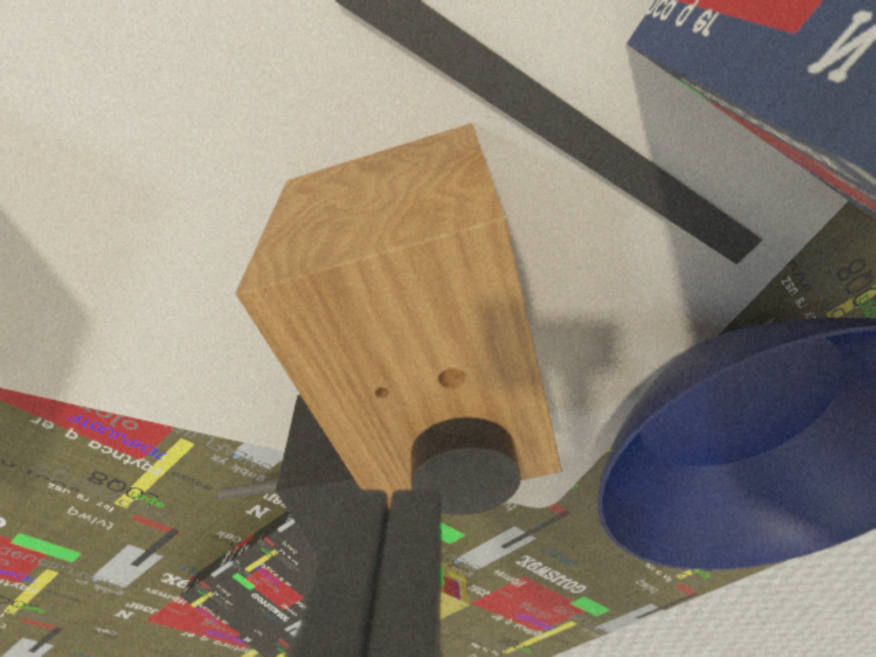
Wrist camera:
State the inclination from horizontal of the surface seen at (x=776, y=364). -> 0 deg
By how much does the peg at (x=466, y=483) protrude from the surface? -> 1.2 cm
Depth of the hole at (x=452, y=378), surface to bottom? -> 0.5 cm
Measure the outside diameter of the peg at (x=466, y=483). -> 3.4 cm
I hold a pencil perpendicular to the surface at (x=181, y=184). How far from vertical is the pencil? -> 0 deg
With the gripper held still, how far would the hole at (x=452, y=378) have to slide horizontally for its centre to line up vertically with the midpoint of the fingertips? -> 2.6 cm
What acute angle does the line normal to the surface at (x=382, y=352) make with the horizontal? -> 90 deg
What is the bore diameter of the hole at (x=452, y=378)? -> 0.8 cm
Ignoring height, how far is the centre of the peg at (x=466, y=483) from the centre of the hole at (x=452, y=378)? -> 3.3 cm
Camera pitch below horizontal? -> 52 deg
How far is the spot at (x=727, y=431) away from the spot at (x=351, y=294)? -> 23.2 cm
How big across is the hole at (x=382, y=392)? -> 0.4 cm
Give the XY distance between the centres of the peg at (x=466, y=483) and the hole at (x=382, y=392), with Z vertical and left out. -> 3.7 cm
